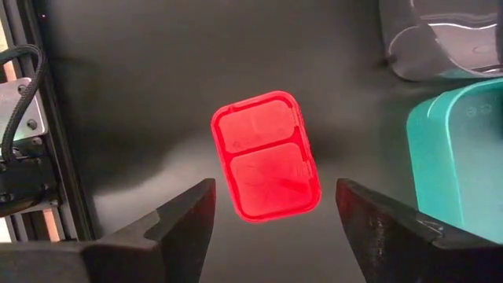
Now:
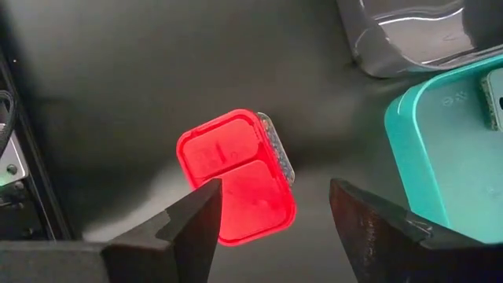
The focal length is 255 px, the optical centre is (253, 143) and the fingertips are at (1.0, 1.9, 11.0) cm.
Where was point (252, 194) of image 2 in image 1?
[280, 175]
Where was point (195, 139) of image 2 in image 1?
[231, 115]
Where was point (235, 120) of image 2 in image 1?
[274, 101]
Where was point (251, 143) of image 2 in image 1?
[287, 125]
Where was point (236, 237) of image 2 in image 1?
[258, 214]
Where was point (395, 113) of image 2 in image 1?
[424, 116]
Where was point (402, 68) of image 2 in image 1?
[442, 71]
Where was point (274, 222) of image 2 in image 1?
[298, 204]
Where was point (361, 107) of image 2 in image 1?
[385, 106]
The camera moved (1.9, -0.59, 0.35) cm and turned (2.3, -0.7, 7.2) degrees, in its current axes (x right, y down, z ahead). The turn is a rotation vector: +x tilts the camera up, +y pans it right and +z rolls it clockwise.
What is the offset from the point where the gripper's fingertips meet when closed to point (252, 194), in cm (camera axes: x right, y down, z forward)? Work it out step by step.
In image 1: (280, 175)
Lens distortion: small
Without the rotation = (280, 175) rotated by (-2.3, 0.7, -7.2) degrees = (288, 182)
Disparity in x = 288 − 252 = 36 px
Pixels from centre = 288 − 253 = 35 px
Depth = (focal length × move right − pixels from centre × move ahead) / disparity = (255 × 1.9 − 35 × 0.35) / 36 = (484.5 − 12.25) / 36 = 472.25 / 36 = 13.1 cm
Right of the camera = (x − centre x) × depth / focal length = (252 − 253) × 13.1 / 255 = -0.1 cm
Down from the camera = (y − centre y) × depth / focal length = (194 − 143) × 13.1 / 255 = 2.6 cm
Offset = (right, down, depth) − fingertips = (-0.1, 2.6, 13.1) − (1.0, 1.9, 11.0) = (-1.1, 0.7, 2.1) cm
Would the fingertips close on that exact spot? no
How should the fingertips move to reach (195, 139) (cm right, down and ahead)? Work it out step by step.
In image 1: (231, 115)
Lens distortion: small
Without the rotation = (231, 115) rotated by (-2.3, 0.7, -7.2) degrees = (232, 128)
Disparity in x = 232 − 195 = 37 px
Pixels from centre = 232 − 253 = -21 px
Depth = (focal length × move right − pixels from centre × move ahead) / disparity = (255 × 1.9 − (-21) × 0.35) / 37 = (484.5 − (-7.35)) / 37 = 491.85 / 37 = 13.3 cm
Right of the camera = (x − centre x) × depth / focal length = (195 − 253) × 13.3 / 255 = -3.0 cm
Down from the camera = (y − centre y) × depth / focal length = (139 − 143) × 13.3 / 255 = -0.2 cm
Offset = (right, down, depth) − fingertips = (-3.0, -0.2, 13.3) − (1.0, 1.9, 11.0) = (-4.0, -2.1, 2.3) cm
Would the fingertips close on that exact spot? no
